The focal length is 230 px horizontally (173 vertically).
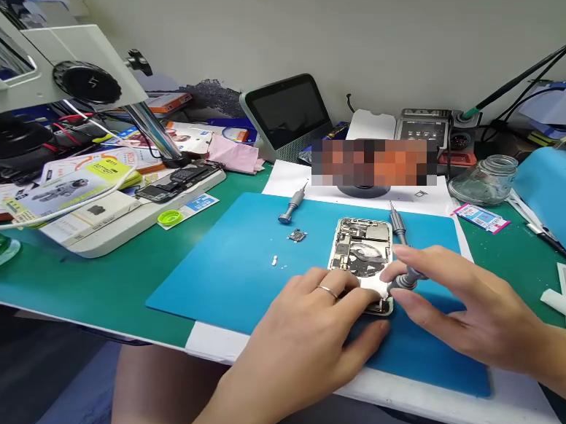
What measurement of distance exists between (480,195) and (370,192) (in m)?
0.166

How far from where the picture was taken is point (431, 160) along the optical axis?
0.341 m

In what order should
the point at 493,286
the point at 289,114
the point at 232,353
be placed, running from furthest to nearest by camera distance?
1. the point at 289,114
2. the point at 232,353
3. the point at 493,286

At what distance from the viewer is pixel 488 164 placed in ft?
0.878

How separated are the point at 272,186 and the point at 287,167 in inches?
2.19

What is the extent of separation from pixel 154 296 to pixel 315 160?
0.315 metres

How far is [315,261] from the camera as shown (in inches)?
10.96

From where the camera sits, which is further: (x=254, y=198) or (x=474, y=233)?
(x=254, y=198)

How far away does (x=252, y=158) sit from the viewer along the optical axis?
41.3 centimetres

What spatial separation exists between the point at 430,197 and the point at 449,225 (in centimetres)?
7.0

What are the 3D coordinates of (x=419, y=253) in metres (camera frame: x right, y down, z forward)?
(0.086, 0.034, 0.137)

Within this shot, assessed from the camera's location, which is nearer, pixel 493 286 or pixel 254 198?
pixel 493 286

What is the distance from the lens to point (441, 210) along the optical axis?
302 millimetres

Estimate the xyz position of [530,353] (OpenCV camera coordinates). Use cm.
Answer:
(15.6, 11.8, 13.3)

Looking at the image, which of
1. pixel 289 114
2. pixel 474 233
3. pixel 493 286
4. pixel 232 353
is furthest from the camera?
pixel 289 114

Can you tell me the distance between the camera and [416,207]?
31.5cm

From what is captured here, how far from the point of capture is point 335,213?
1.078 ft

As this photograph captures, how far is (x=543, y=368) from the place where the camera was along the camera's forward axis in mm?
135

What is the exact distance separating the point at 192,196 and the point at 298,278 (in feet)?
0.876

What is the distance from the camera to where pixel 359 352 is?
18.7 centimetres

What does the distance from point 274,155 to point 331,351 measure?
35.9 cm

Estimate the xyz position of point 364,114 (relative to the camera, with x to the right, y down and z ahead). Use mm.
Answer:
(156, -247, 406)

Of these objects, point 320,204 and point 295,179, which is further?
point 295,179
